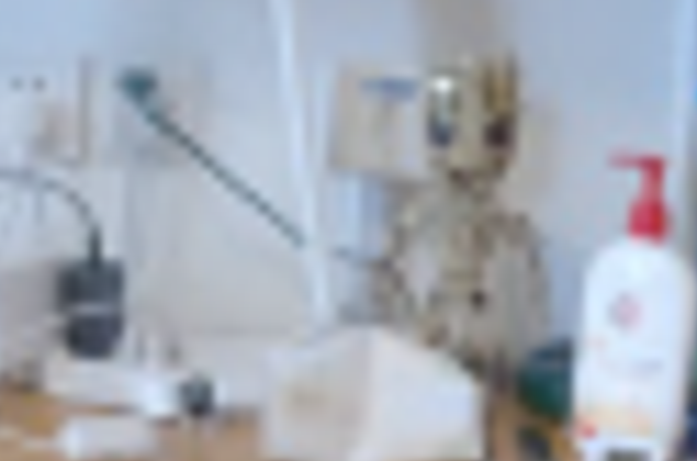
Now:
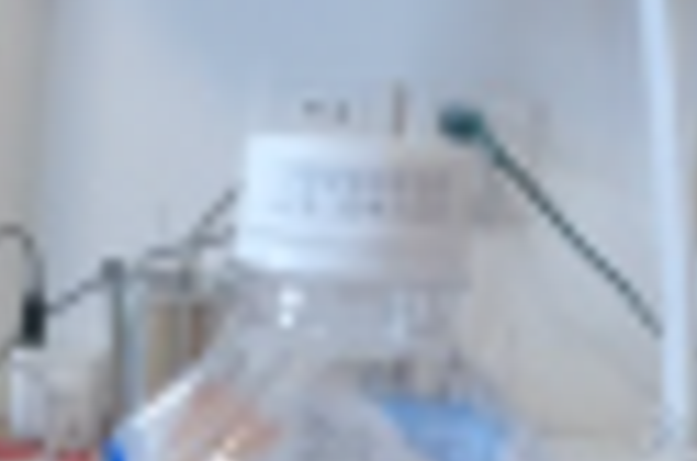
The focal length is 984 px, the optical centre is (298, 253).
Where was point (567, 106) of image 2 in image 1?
[227, 64]
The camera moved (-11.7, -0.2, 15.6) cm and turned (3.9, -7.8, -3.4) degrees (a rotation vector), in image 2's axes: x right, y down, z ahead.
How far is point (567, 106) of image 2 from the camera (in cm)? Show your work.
Match in image 1: (227, 64)
Lens distortion: too large to triangulate
Depth by eye ≈ 61.1 cm
